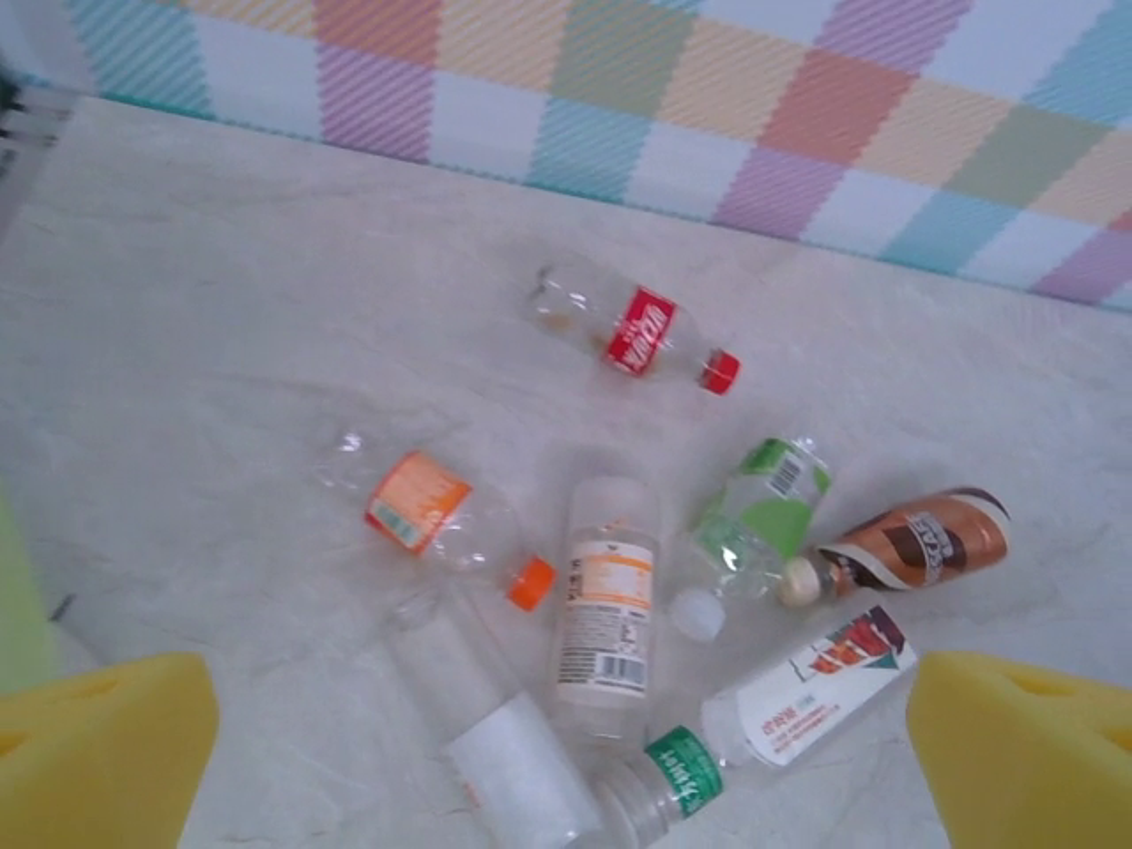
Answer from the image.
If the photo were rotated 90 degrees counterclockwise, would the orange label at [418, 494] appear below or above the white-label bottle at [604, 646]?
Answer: below
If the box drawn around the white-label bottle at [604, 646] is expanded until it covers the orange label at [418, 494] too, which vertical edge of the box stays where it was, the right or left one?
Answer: right
